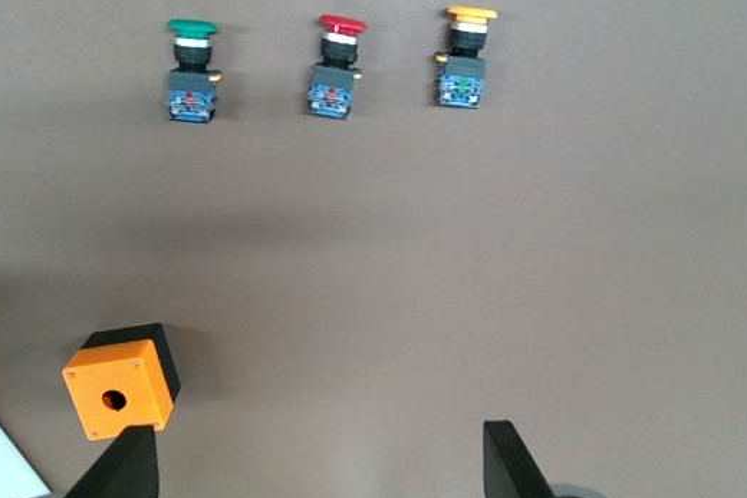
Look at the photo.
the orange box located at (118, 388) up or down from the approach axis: Down.
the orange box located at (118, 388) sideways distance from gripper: 196 mm left.
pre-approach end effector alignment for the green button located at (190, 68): 119 mm left / 156 mm up.
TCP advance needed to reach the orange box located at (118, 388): 313 mm.
